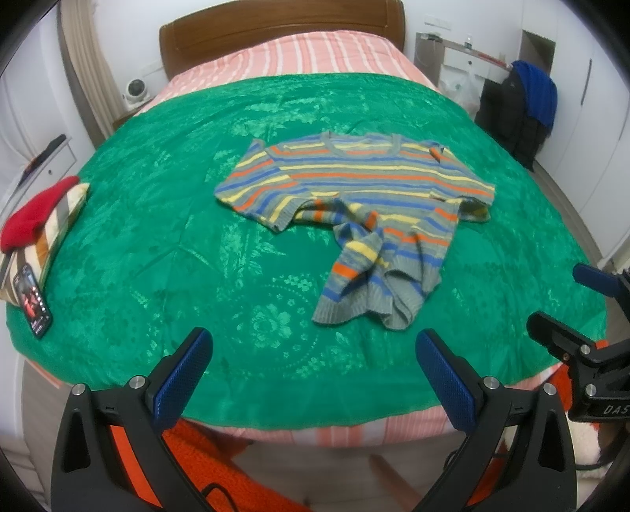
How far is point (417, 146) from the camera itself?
1.430ft

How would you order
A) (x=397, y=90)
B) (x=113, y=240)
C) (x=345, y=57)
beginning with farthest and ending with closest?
(x=345, y=57) → (x=397, y=90) → (x=113, y=240)

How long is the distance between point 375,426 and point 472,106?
6.516ft

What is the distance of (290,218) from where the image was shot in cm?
31.1

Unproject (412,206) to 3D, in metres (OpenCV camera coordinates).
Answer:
(0.146, -0.076, 0.328)

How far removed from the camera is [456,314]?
24.2 cm

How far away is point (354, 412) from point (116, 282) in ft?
1.170

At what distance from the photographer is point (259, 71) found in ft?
3.282

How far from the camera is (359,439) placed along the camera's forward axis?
20.5 centimetres

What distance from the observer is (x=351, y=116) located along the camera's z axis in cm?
53.4

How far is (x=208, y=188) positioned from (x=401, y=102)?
63.2 cm

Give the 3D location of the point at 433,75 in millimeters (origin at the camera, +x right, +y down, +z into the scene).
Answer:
(855, -1290, 1185)

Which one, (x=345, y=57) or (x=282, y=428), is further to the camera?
(x=345, y=57)

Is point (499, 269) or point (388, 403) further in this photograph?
point (499, 269)

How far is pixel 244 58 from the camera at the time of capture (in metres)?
1.112

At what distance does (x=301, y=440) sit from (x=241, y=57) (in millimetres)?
1808

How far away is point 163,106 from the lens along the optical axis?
799 millimetres

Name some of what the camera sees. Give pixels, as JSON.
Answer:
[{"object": "phone", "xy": [34, 301]}, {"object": "red-topped pillow", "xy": [43, 213]}]
